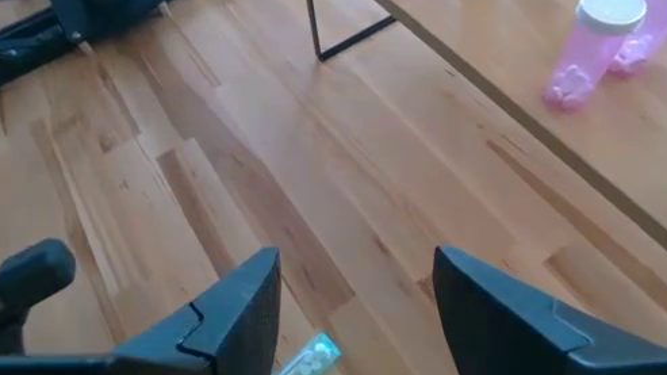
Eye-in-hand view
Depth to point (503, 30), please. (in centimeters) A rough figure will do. Point (503, 30) lies at roughly 28 centimeters from the camera.
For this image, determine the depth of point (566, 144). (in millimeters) The estimated depth of point (566, 144) from the camera is 232 millimeters.
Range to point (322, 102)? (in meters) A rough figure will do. Measured from the camera, point (322, 102) is 0.45 meters away.
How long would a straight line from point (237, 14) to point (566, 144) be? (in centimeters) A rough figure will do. A string stretched from point (237, 14) to point (566, 144) would measure 43 centimeters.
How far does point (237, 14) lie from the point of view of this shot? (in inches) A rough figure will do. The estimated depth of point (237, 14) from the camera is 21 inches.
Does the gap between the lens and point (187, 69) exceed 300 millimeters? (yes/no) yes
